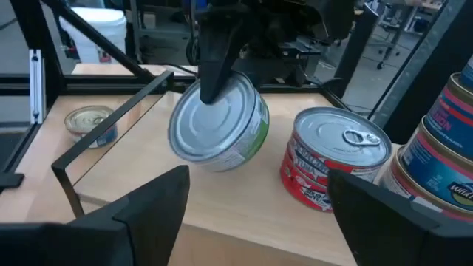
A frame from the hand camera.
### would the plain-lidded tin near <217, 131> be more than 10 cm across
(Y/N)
N

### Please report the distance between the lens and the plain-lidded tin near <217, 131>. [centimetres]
18.2 cm

